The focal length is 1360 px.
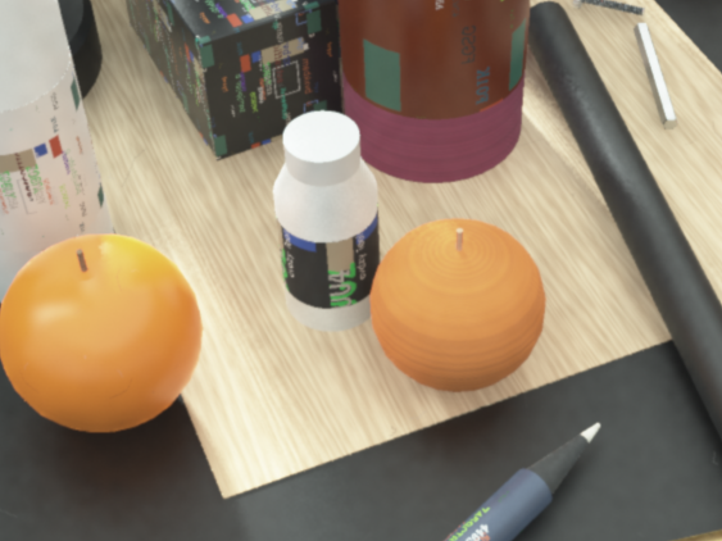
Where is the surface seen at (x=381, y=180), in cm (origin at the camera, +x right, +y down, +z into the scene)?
(1.0, -4.3, 65.7)

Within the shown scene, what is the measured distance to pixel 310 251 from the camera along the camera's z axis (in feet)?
1.828

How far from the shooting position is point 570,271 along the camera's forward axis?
0.612 metres

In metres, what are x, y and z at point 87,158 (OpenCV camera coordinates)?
(-0.113, -0.046, 0.571)

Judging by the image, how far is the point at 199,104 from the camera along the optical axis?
0.659 meters

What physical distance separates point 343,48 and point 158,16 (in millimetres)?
99

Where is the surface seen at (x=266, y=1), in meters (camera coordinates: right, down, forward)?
(-0.044, -0.124, 0.636)

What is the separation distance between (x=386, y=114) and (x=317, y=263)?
10.3cm

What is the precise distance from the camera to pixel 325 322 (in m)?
0.588

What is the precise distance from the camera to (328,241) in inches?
21.71

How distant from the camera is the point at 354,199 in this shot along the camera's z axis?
1.788ft

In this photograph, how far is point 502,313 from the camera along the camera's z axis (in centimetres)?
52.4

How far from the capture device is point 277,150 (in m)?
0.674

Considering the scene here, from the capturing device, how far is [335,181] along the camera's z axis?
21.14 inches
